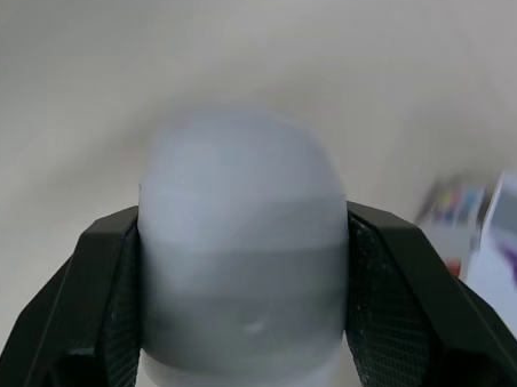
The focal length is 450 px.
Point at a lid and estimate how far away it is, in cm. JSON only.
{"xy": [241, 265], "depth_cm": 7.6}
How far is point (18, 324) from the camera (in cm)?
6.4
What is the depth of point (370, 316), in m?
0.075
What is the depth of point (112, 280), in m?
0.066
